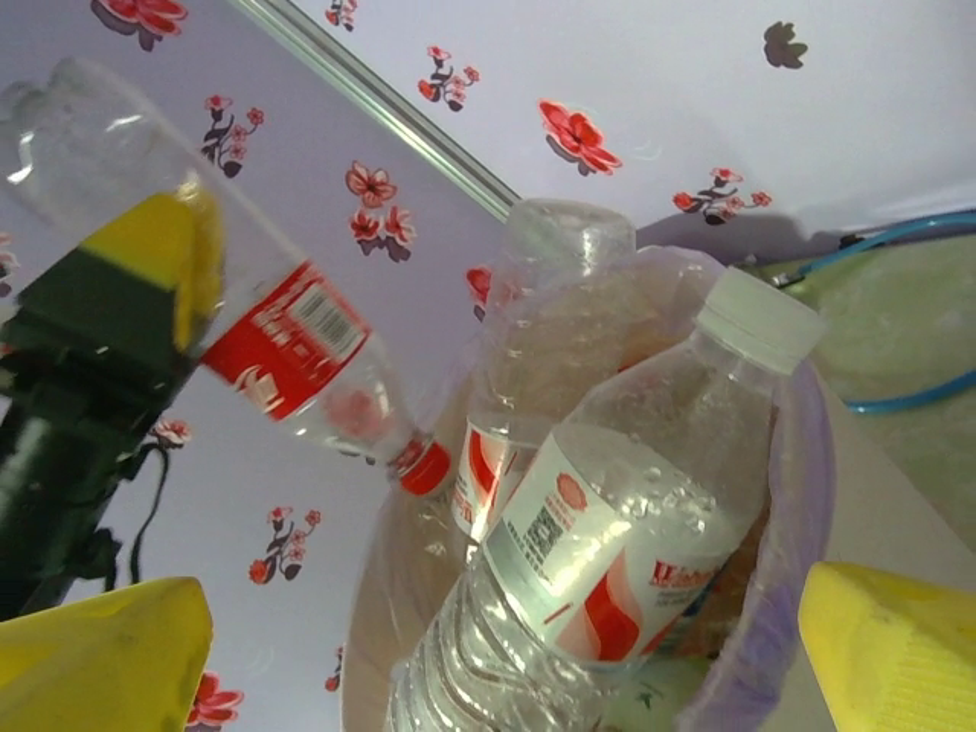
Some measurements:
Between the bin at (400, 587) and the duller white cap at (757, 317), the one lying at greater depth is the bin.
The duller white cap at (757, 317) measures 2.1 centimeters across.
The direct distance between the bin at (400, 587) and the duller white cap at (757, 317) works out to 24.6 centimeters.
